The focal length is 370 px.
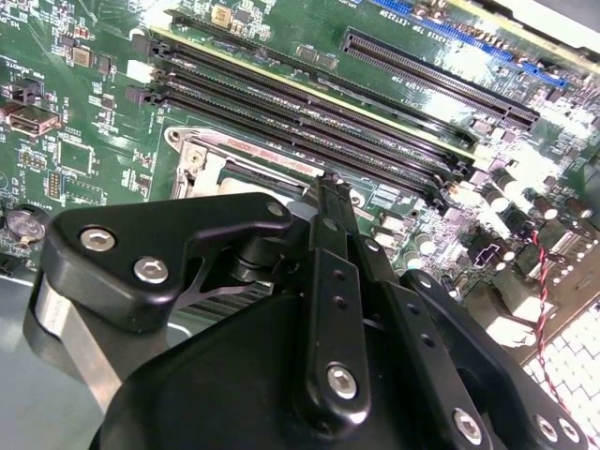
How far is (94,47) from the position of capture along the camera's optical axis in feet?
0.51

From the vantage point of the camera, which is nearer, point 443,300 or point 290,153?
point 443,300

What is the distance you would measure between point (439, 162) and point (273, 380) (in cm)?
14.1

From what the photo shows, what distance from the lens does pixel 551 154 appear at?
174mm

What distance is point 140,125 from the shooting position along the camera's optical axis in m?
0.17

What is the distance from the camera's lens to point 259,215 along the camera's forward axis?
0.11 m

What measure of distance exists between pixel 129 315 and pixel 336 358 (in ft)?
0.13

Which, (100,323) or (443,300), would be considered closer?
(100,323)

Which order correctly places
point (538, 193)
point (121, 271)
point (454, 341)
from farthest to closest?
1. point (538, 193)
2. point (454, 341)
3. point (121, 271)

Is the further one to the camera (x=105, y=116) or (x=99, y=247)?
(x=105, y=116)

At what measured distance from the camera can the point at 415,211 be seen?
0.19 metres

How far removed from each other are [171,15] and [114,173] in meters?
0.09

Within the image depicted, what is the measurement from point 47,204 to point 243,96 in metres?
0.13

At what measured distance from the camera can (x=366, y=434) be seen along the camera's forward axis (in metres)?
0.06

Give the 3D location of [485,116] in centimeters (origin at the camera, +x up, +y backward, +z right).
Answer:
(4.8, -16.6, 8.4)

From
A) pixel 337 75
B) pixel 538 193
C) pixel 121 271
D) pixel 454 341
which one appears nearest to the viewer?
pixel 121 271

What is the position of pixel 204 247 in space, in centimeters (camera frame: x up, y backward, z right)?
(-0.6, -9.1, -2.3)

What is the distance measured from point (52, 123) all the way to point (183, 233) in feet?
0.44

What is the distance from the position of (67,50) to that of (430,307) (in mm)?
176

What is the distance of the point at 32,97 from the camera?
0.540 feet

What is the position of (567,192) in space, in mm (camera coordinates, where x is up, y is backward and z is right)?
(15, -184, 135)

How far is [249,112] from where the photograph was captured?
16.7cm

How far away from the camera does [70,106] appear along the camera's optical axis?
17.1 centimetres
